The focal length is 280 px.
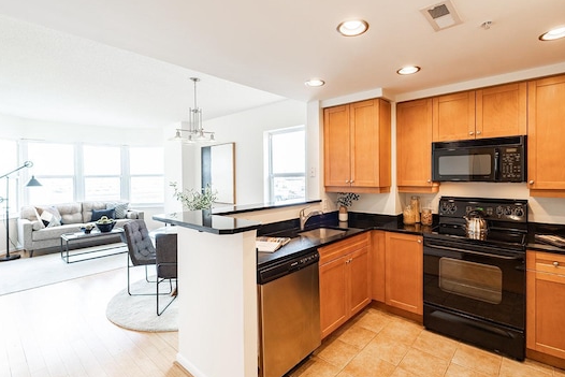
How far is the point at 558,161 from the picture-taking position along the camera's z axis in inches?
88.1

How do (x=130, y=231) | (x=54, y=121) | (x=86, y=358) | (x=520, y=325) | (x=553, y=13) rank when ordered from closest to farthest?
(x=553, y=13) < (x=520, y=325) < (x=86, y=358) < (x=130, y=231) < (x=54, y=121)

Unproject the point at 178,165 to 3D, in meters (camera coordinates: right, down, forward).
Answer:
(-2.34, -0.53, 6.67)

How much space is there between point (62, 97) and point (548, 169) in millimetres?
6357

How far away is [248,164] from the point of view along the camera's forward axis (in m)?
5.33

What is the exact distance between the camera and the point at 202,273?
2.07 m

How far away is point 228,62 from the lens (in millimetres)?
2283

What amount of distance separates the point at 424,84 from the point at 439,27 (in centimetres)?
120

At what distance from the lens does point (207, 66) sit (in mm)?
2346

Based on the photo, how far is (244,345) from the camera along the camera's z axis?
69.1 inches

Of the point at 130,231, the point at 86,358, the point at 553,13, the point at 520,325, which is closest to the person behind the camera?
the point at 553,13

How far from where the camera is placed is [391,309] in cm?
298

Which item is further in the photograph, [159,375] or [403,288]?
[403,288]

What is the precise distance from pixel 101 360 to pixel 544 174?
408 centimetres

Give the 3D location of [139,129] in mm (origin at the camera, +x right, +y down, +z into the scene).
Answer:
(-3752, -1578, 7753)

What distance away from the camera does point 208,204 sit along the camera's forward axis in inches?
190

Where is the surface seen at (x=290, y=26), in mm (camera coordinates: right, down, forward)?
(58, -1006, 1723)

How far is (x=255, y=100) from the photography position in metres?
4.66

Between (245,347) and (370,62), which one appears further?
(370,62)

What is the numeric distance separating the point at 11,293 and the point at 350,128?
4.76 meters

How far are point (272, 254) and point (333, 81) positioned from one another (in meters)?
1.74

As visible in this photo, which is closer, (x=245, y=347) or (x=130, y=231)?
(x=245, y=347)

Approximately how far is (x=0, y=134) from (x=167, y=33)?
6.19 m
